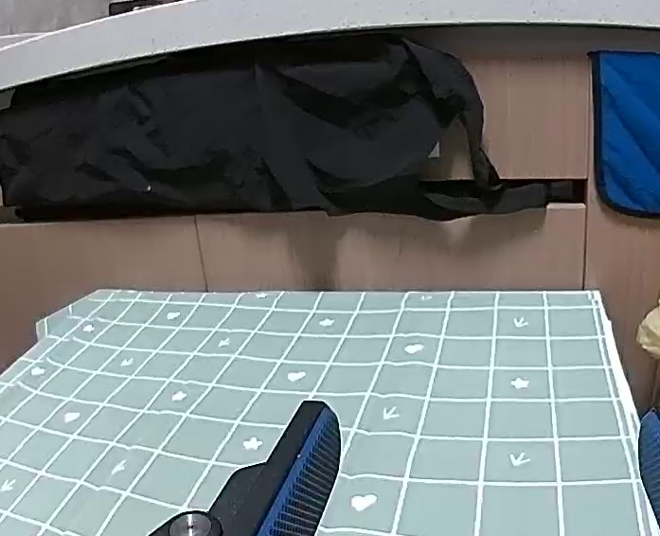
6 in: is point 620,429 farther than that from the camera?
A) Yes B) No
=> A) Yes
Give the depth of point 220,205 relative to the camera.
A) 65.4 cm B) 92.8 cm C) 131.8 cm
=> A) 65.4 cm
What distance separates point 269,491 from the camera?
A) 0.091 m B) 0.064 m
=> A) 0.091 m
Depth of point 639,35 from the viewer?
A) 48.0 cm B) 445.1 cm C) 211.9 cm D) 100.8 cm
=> A) 48.0 cm
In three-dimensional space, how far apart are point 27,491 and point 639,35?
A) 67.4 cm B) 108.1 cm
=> A) 67.4 cm
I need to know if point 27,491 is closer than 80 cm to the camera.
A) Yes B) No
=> A) Yes
